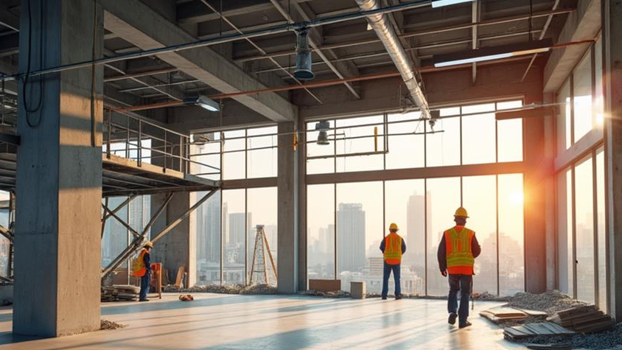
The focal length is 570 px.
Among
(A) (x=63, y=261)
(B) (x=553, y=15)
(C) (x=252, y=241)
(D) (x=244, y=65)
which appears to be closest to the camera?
(A) (x=63, y=261)

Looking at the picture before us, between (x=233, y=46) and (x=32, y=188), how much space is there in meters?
8.29

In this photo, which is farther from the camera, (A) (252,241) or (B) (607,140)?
(A) (252,241)

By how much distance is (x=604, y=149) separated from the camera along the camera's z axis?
34.2 ft

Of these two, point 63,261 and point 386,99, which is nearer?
point 63,261

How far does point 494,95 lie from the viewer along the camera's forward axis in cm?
1833

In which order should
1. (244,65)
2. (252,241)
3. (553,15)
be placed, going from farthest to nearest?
(252,241)
(244,65)
(553,15)

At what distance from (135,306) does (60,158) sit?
680cm

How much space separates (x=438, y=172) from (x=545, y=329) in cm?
1008

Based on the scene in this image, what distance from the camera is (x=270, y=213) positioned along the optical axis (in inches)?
851

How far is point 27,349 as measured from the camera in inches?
321

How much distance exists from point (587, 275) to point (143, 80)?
14.7m

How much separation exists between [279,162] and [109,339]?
11880 millimetres

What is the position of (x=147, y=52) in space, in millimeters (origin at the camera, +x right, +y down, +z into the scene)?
(-3011, -2244, 10479)

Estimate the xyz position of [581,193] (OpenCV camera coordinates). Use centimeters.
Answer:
(640, 44, 1372)

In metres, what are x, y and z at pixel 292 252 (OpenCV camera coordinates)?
(-0.66, 2.70, 19.90)

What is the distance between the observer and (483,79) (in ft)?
60.7

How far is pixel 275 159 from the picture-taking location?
2110 centimetres

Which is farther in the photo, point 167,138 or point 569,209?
point 167,138

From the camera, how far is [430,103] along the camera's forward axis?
19089mm

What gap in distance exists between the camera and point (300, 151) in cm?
2065

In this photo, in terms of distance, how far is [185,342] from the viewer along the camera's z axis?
888 cm

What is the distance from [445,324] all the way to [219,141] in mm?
12332
